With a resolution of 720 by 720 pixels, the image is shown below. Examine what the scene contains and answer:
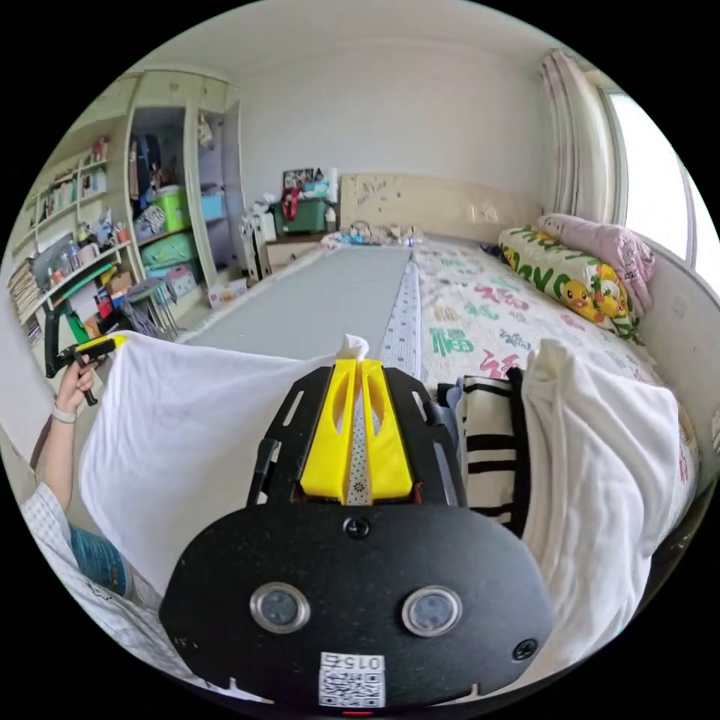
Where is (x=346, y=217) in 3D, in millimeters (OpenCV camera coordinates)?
(-152, -1560, 1920)

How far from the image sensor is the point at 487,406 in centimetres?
19.4

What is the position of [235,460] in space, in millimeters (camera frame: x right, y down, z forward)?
(-175, 131, 247)

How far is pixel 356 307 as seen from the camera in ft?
1.941

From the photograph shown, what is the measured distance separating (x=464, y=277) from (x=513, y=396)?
89.3 cm

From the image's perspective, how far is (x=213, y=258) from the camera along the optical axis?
2135 millimetres

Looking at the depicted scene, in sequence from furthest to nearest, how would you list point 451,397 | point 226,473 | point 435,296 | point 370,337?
point 435,296, point 370,337, point 451,397, point 226,473

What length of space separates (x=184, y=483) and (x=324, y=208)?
7.676ft

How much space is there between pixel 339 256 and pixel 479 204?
179.1 cm

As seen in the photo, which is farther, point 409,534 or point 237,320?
point 237,320

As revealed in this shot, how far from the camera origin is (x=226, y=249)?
225.7cm

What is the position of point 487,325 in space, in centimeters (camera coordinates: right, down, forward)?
(37.1, -12.0, 55.1)

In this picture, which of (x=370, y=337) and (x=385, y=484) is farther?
(x=370, y=337)

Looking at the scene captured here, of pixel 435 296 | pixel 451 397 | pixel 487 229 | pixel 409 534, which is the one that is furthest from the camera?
pixel 487 229

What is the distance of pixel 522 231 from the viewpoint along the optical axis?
1.161 m

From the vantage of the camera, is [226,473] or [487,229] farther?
[487,229]

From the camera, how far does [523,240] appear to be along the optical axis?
1.097m

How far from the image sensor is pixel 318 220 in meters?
1.791

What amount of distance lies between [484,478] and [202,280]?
2937 mm

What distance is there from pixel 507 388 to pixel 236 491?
1.149 feet

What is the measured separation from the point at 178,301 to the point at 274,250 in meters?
1.202

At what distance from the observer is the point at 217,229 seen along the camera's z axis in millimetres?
2030

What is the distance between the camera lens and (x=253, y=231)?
5.627ft
